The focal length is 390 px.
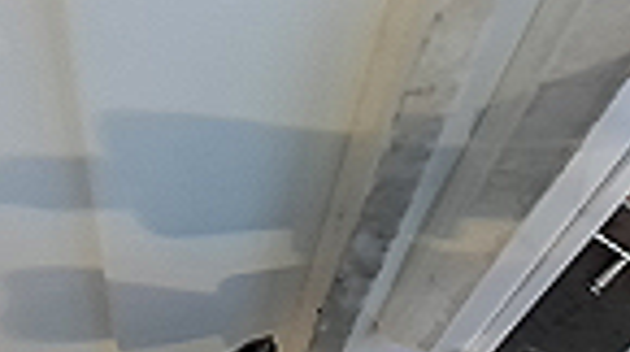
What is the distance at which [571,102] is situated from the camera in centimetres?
13.4

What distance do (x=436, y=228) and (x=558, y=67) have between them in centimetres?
8.2

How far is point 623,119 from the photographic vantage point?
26.3cm

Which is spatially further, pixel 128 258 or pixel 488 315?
pixel 488 315

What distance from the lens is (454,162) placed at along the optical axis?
16.2 centimetres

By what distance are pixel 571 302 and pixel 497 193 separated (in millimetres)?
1691

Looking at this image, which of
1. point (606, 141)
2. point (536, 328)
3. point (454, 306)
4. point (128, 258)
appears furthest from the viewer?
point (536, 328)

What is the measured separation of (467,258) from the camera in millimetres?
178

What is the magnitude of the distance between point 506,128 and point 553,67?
2.6cm

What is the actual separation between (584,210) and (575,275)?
1548 mm

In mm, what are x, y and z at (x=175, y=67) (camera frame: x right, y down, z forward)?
(-29, -22, 81)

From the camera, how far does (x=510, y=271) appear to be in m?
0.36

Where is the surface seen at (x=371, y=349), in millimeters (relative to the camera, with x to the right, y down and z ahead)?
(40, 122, 268)

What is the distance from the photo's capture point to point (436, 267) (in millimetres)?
188

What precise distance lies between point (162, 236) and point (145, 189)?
0.02 meters

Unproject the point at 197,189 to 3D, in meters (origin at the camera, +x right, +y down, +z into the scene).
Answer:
(-0.029, 0.003, 0.098)

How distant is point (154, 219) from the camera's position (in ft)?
0.32

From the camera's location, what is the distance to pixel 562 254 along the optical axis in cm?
43.6

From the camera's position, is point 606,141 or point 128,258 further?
point 606,141

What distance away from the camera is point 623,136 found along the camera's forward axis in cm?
28.7

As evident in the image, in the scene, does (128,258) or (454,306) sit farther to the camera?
(454,306)

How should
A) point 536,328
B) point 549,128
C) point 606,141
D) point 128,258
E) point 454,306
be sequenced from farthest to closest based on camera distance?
1. point 536,328
2. point 606,141
3. point 454,306
4. point 549,128
5. point 128,258

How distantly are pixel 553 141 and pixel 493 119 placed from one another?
0.89 inches
